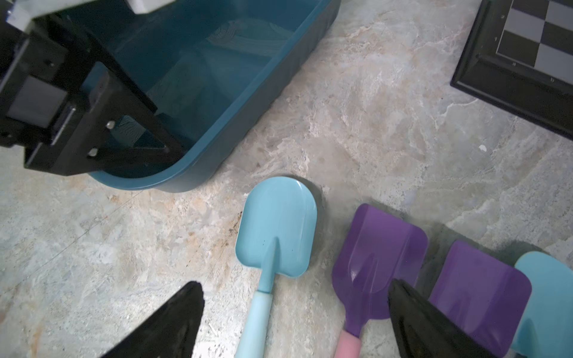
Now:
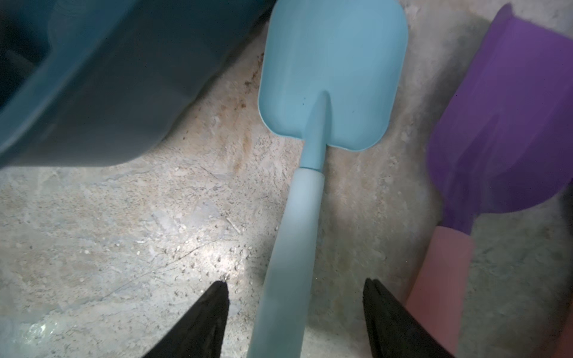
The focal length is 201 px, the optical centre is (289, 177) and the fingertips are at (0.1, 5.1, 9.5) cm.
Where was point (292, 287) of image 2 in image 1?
out of view
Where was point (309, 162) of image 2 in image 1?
[263, 286]
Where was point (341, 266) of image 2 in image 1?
out of view
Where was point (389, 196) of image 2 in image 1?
[315, 306]
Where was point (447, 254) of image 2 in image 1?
[345, 350]
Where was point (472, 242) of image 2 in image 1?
[362, 342]
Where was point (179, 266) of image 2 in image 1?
out of view
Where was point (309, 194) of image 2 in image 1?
[261, 308]
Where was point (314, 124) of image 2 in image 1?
[268, 259]
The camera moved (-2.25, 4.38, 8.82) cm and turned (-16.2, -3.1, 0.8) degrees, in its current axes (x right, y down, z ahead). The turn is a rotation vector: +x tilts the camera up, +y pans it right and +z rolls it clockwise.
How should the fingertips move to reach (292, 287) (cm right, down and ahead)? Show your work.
Match in image 1: out of view, so can't triangulate
Depth ≈ 8.9 cm
Right of the camera ≈ 0.1 cm
Down from the camera ≈ 4.5 cm
Offset = (right, down, depth) − fingertips = (0.1, 4.5, 8.9) − (0.1, 5.1, 9.5) = (0.0, -0.6, -0.6) cm
Would the fingertips close on that exact spot? yes
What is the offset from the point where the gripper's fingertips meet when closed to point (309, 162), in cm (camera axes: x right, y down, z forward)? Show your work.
Match in image 1: (263, 286)
Lens distortion: small, but non-square pixels can throw off triangulation
Depth ≈ 11.0 cm
Right of the camera = (x − centre x) × depth ÷ focal length = (309 − 289) × 11.0 ÷ 201 = 1.1 cm
Down from the camera = (y − centre y) × depth ÷ focal length = (162 − 177) × 11.0 ÷ 201 = -0.8 cm
Offset = (right, down, depth) − fingertips = (1.1, -0.8, 11.0) − (0.1, 5.1, 9.5) = (1.0, -5.9, 1.5) cm
Would the fingertips close on that exact spot? no
